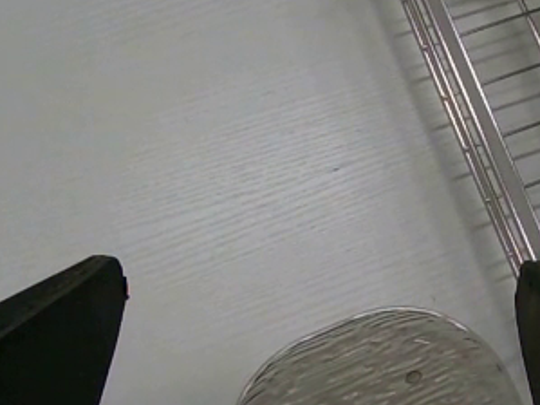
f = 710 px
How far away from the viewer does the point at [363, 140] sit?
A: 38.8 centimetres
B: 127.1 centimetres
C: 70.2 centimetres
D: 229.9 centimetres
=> A
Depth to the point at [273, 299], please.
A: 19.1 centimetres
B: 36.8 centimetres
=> B
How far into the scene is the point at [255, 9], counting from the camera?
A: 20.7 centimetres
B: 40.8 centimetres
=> B
